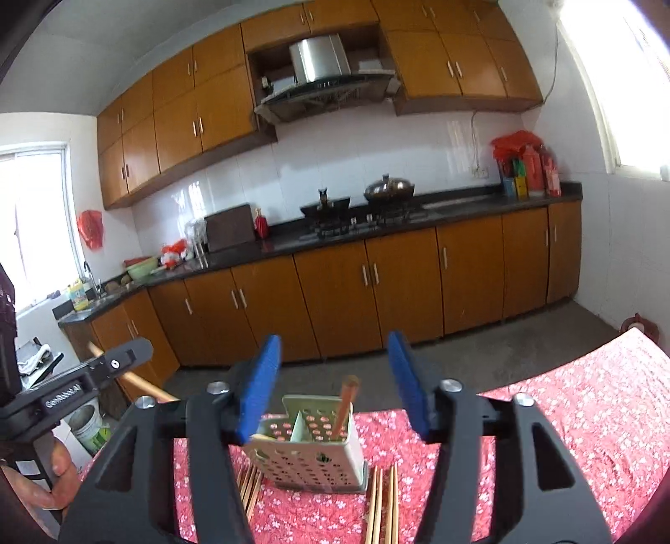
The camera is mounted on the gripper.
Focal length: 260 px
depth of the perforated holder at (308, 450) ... 0.207 metres
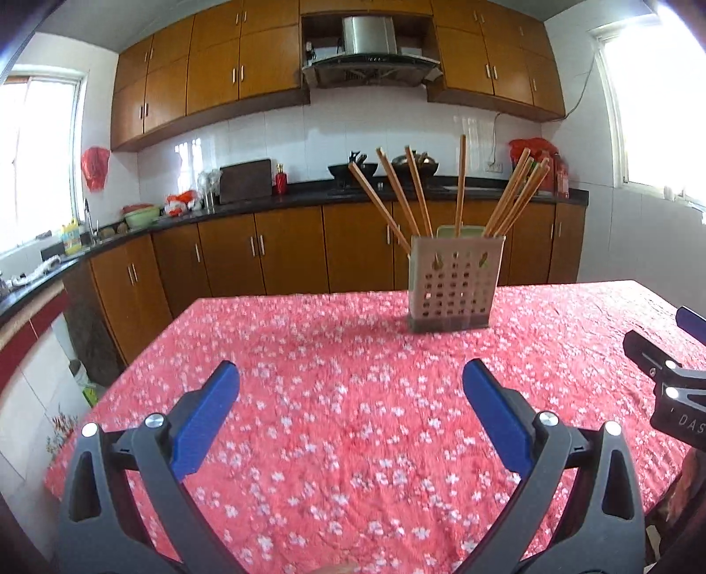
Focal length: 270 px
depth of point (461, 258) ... 0.340 metres
